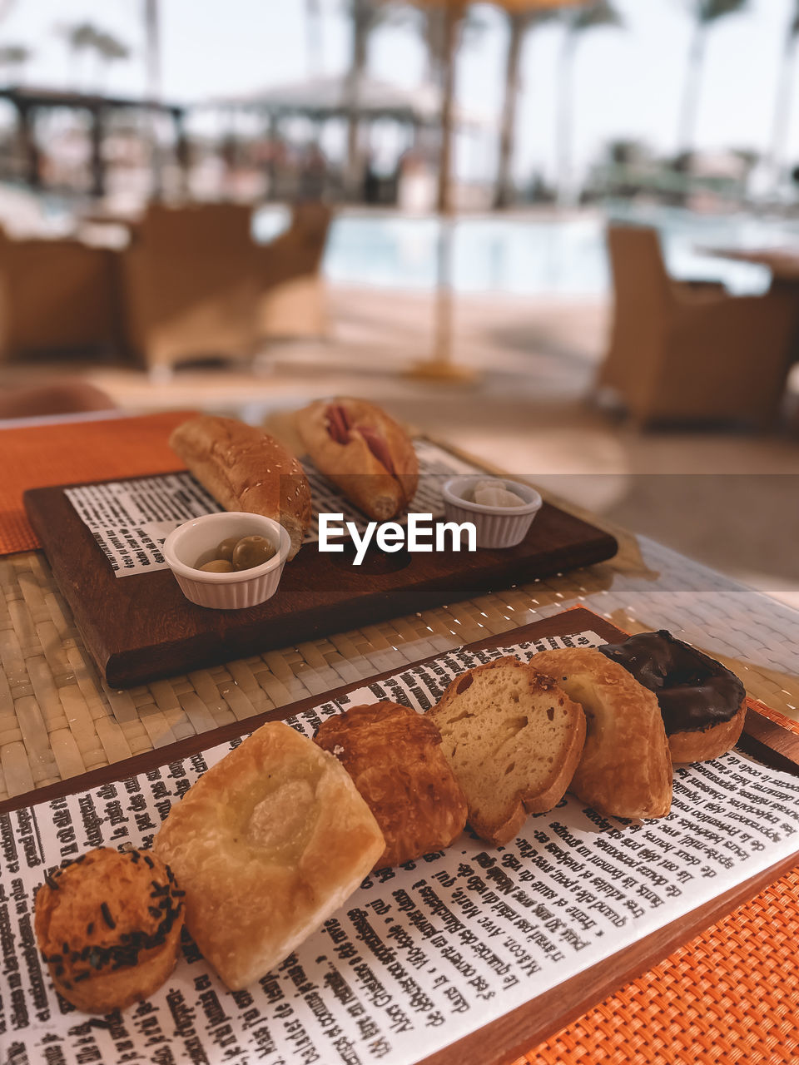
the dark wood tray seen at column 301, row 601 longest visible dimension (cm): 29.2
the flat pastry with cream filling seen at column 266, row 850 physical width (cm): 8.7
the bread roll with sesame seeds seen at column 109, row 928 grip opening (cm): 5.4
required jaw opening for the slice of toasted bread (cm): 7.3
